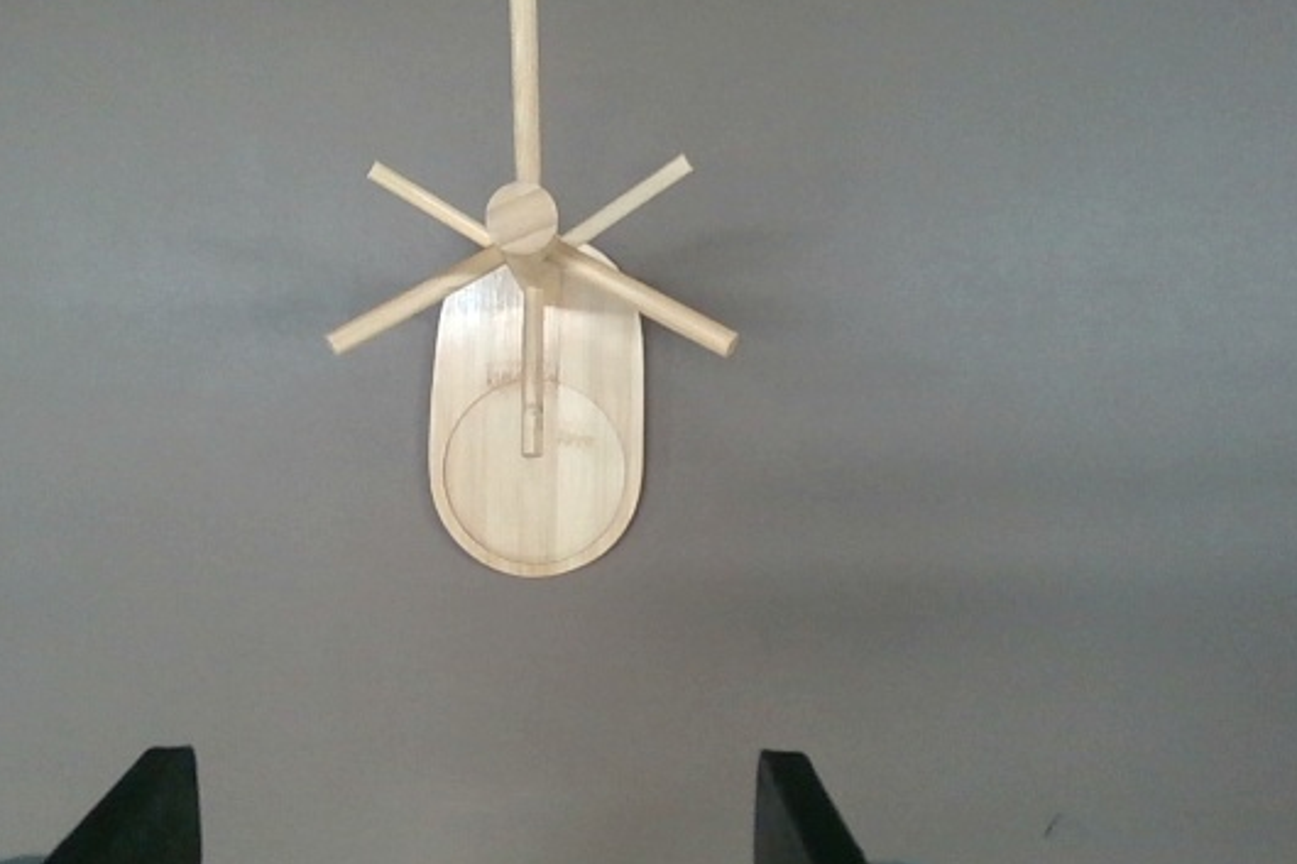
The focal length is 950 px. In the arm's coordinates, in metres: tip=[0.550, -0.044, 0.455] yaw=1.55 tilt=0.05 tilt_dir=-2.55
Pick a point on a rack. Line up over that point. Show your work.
Rack: at (537, 424)
Going straight down, the gripper lands at: (540, 508)
Gap right in the picture ≈ 0.000 m
Gap up in the picture ≈ 0.055 m
Picture right, in the arm's axes = (cos(yaw), sin(yaw)) = (cos(1.55), sin(1.55)) = (0.021, 1.000)
Picture up, in the arm's axes = (-sin(yaw), cos(yaw)) = (-1.000, 0.021)
Move = gap right * picture right + gap up * picture up = 0.000 * (0.021, 1.000) + 0.055 * (-1.000, 0.021) = (-0.055, 0.001) m
Goal = tip + move = (0.550, -0.044) + (-0.055, 0.001) = (0.495, -0.043) m
Distance to move = sqrt((-0.055)^2 + 0.001^2) = 0.055 m
Already lined up (within 0.02 m)? 0.055 >= 0.02, so no
